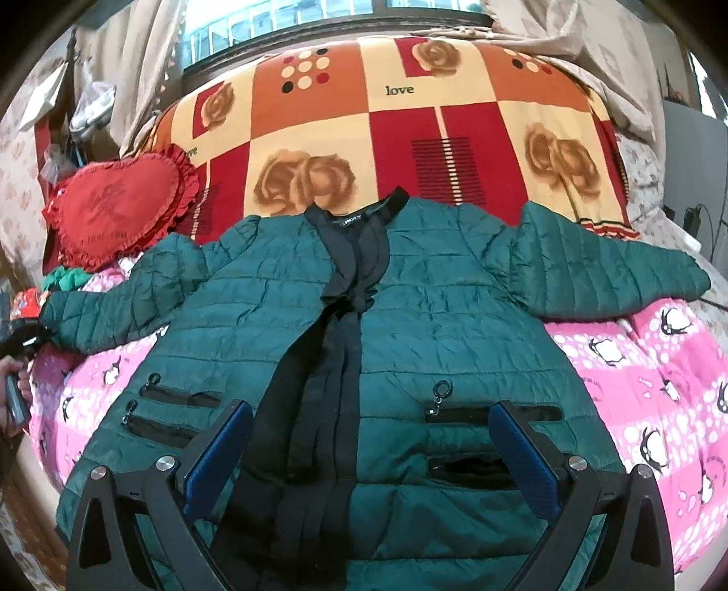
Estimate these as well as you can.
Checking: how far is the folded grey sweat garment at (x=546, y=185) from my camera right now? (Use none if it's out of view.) none
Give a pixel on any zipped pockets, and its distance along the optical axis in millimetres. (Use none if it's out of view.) (x=176, y=395), 206 mm
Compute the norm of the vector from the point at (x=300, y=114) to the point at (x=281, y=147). Approximately 84 mm
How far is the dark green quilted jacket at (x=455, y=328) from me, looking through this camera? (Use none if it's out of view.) Approximately 261 mm
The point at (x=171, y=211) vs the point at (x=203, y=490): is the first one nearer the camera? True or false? False
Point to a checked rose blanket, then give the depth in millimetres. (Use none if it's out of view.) (x=410, y=137), 436 mm
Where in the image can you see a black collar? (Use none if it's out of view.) (x=355, y=218)
